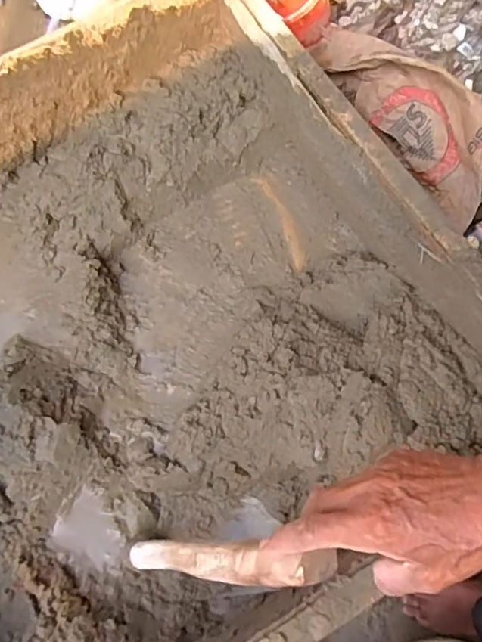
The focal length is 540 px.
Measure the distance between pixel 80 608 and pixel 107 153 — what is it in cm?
87.2

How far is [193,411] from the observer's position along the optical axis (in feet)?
3.46

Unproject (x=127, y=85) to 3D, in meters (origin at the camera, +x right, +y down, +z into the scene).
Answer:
(-0.266, -0.555, 1.247)

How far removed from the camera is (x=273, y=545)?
381 mm

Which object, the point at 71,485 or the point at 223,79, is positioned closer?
the point at 71,485

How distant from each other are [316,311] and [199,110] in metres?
0.54

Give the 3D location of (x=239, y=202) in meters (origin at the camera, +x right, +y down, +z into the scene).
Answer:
(-0.003, -0.284, 1.269)

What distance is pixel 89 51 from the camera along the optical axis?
113.7 cm

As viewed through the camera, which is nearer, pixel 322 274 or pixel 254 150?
pixel 322 274

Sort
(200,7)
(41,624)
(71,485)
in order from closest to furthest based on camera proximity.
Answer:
(41,624) < (71,485) < (200,7)

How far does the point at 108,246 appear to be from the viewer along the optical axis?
122.7cm

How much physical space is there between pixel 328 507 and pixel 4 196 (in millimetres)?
1191

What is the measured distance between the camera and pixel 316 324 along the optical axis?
39.63 inches

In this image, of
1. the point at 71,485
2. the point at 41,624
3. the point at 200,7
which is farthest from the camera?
the point at 200,7

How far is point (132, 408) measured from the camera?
1.12m

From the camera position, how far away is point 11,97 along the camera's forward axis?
1.15 meters

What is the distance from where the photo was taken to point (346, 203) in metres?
1.10

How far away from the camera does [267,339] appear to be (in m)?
1.00

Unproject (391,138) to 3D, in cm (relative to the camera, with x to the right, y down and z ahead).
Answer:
(34.3, -41.8, 118.2)

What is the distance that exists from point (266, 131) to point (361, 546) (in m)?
1.06

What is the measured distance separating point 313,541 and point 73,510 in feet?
2.62

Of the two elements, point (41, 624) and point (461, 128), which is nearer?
point (41, 624)

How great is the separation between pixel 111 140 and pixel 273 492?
82.6 centimetres
